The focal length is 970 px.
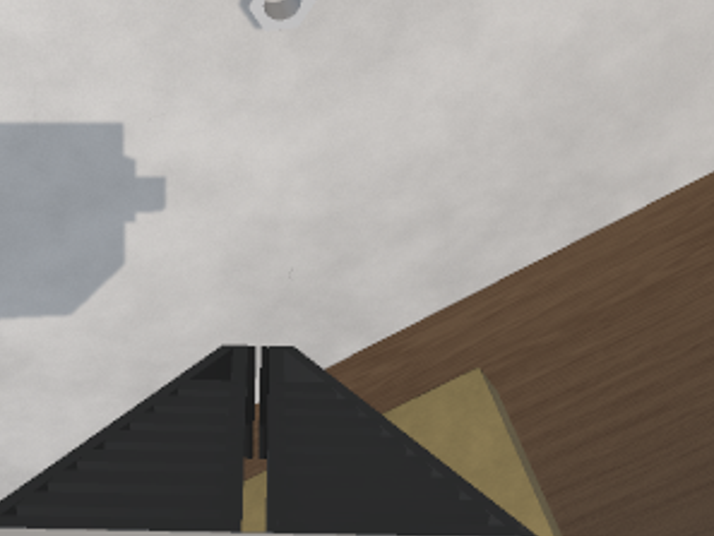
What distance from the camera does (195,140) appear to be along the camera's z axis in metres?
0.354

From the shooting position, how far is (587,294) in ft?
5.743

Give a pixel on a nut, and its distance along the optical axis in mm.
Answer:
(284, 8), 317 mm

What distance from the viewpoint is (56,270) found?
1.256 ft

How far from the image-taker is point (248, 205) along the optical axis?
1.267 ft

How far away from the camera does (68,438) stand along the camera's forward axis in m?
0.472
